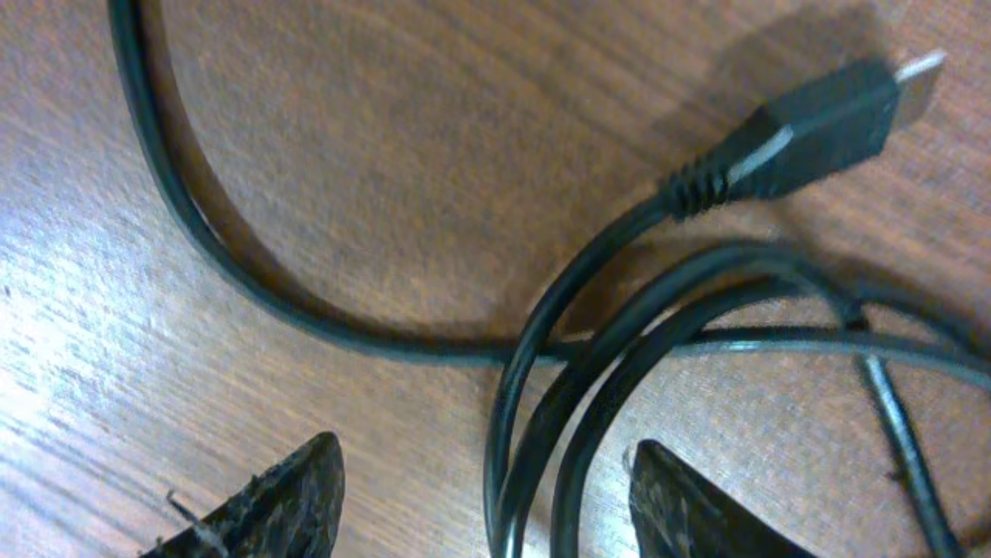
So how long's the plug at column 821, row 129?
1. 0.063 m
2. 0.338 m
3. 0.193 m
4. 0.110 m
1. 0.063 m
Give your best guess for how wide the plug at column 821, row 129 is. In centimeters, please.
1.9 cm.
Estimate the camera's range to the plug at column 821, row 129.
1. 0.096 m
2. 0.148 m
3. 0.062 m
1. 0.096 m
